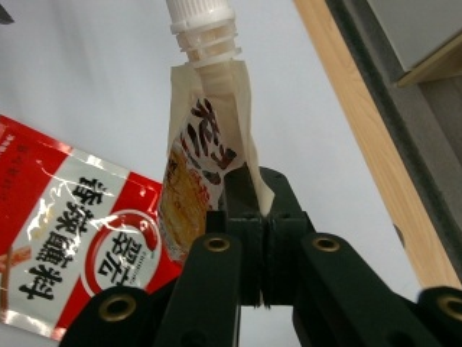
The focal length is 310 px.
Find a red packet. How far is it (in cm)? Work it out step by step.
Position in the image: (45, 237)
Edge pixels: (20, 325), (92, 157)
Size in the image = √((92 - 20)² + (325 - 157)²) = 183 px
Real size ≈ 15.1 cm
Depth = focal length · real size / size in the image = 310 · 15.1 / 183 = 25.6 cm
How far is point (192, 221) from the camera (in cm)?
15.8
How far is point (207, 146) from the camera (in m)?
0.11
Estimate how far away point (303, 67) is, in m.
0.44
